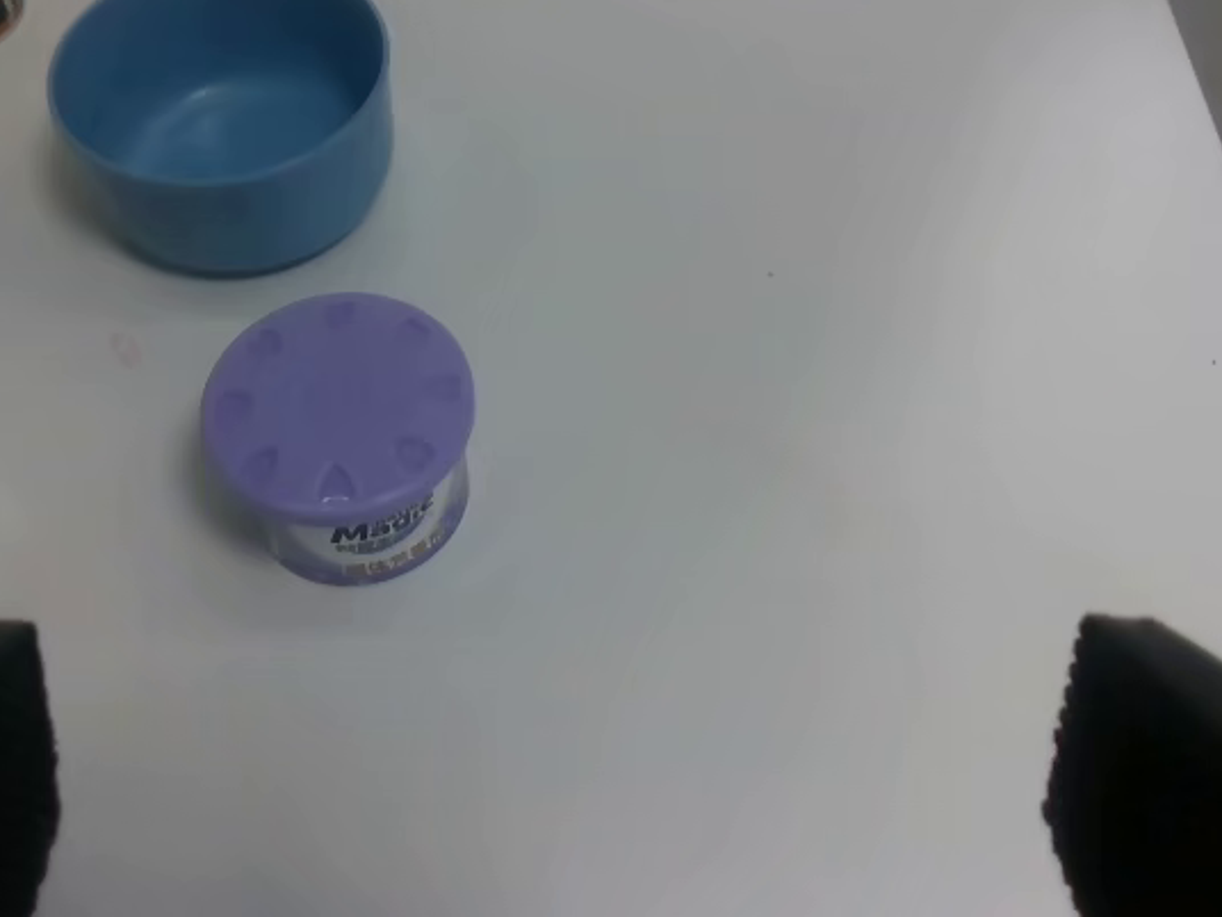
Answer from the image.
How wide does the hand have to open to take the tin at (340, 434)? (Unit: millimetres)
Close to 74 mm.
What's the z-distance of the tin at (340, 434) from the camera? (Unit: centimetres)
Approximately 38.4 cm.
